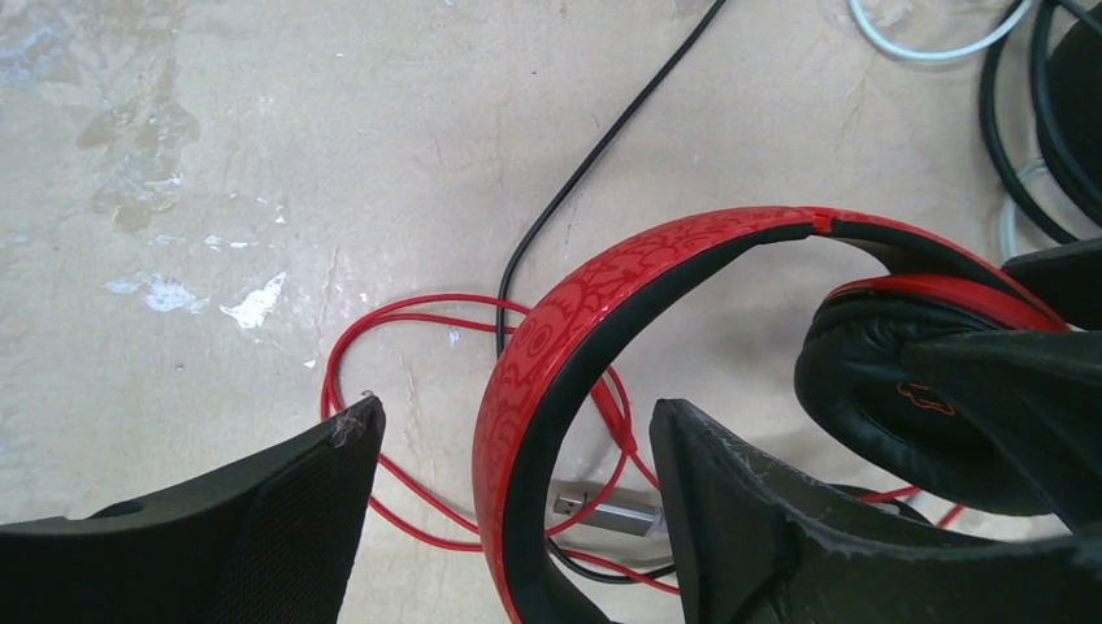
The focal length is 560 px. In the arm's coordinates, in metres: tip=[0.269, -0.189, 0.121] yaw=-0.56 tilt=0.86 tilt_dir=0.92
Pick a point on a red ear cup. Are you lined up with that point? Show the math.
Red ear cup: at (885, 415)
Where the gripper would land if lowered vertically: (530, 411)
Error right in the picture ≈ 0.121 m
Error up in the picture ≈ -0.007 m
Picture right, in the arm's axes = (cos(yaw), sin(yaw)) = (cos(-0.56), sin(-0.56)) = (0.847, -0.531)
Picture up, in the arm's axes = (-sin(yaw), cos(yaw)) = (0.531, 0.847)
Move = error right * picture right + error up * picture up = 0.121 * (0.847, -0.531) + (-0.007) * (0.531, 0.847) = (0.099, -0.070) m
Goal = tip + move = (0.269, -0.189) + (0.099, -0.070) = (0.368, -0.259) m
Distance to move = sqrt(0.099^2 + (-0.070)^2) = 0.121 m
Lined up (within 0.02 m)? 0.121 >= 0.02, so no
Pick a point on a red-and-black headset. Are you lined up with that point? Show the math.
Red-and-black headset: at (942, 295)
Where the gripper would land if lowered vertically: (530, 411)
Error right in the picture ≈ 0.115 m
Error up in the picture ≈ 0.032 m
Picture right, in the arm's axes = (cos(yaw), sin(yaw)) = (cos(-0.56), sin(-0.56)) = (0.847, -0.531)
Picture up, in the arm's axes = (-sin(yaw), cos(yaw)) = (0.531, 0.847)
Move = error right * picture right + error up * picture up = 0.115 * (0.847, -0.531) + 0.032 * (0.531, 0.847) = (0.114, -0.034) m
Goal = tip + move = (0.269, -0.189) + (0.114, -0.034) = (0.383, -0.223) m
Distance to move = sqrt(0.114^2 + (-0.034)^2) = 0.119 m
Lined up (within 0.02 m)? 0.119 >= 0.02, so no
